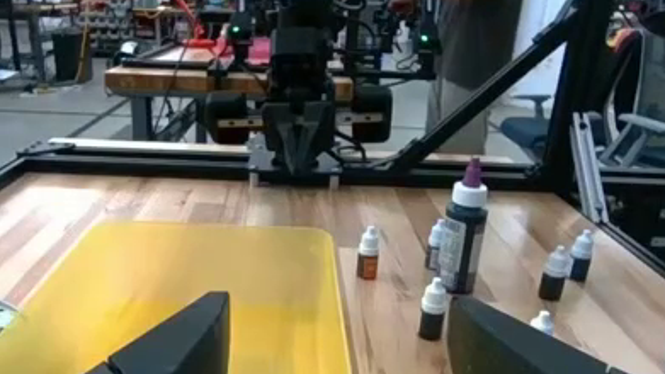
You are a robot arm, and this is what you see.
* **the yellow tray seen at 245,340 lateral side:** left
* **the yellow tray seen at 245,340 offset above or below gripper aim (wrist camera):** down: 15.5 cm
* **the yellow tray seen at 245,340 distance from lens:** 39.5 cm
